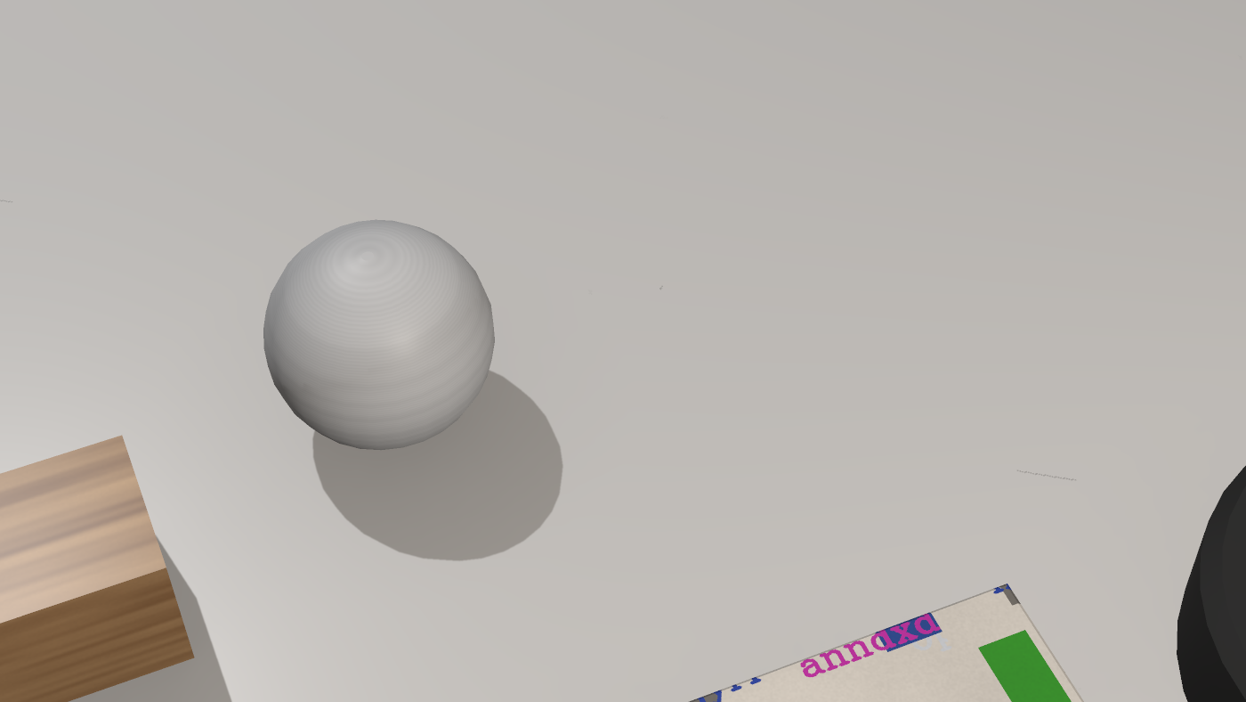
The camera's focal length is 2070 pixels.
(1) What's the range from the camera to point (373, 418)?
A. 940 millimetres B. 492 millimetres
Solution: B.
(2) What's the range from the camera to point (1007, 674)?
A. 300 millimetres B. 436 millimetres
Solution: B.
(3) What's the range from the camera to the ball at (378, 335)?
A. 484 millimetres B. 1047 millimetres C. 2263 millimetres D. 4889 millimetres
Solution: A.
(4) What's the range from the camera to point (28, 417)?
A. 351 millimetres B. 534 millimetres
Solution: B.
